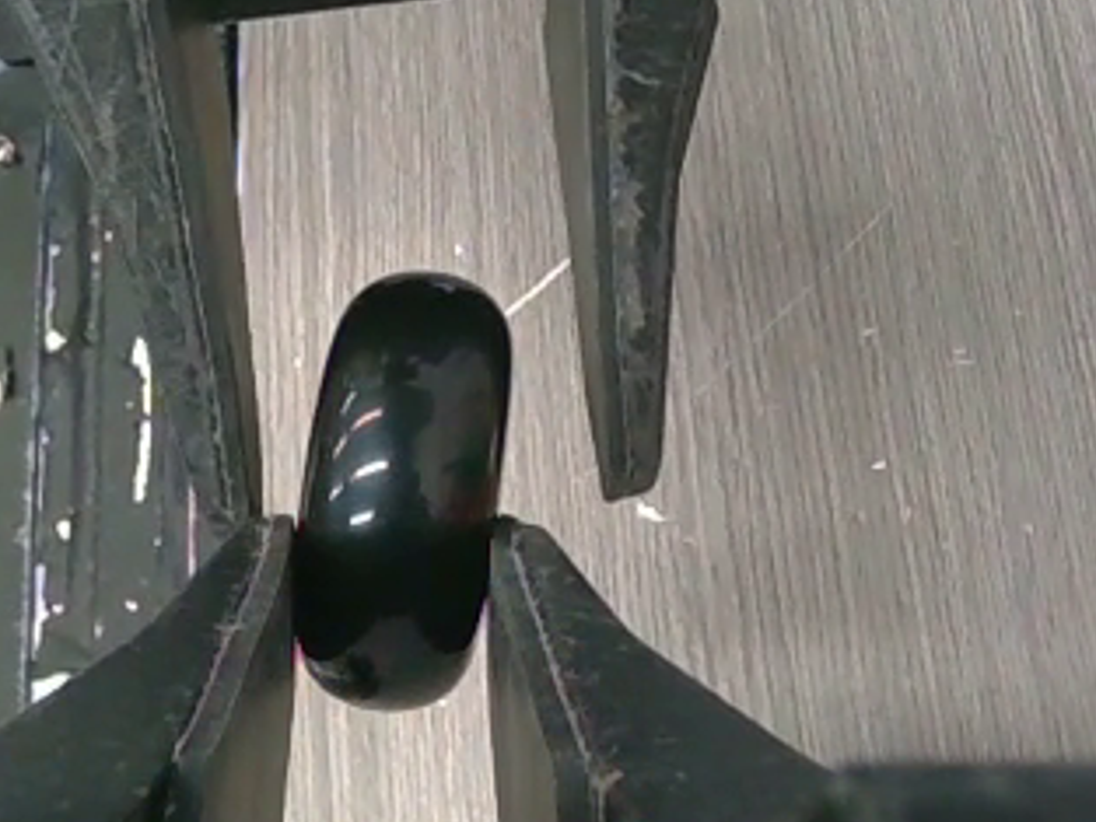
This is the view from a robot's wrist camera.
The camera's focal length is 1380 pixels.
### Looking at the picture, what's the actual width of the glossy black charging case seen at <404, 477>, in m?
~0.020 m

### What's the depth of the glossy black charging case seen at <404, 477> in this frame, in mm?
~137 mm

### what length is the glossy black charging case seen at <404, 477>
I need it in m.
~0.047 m

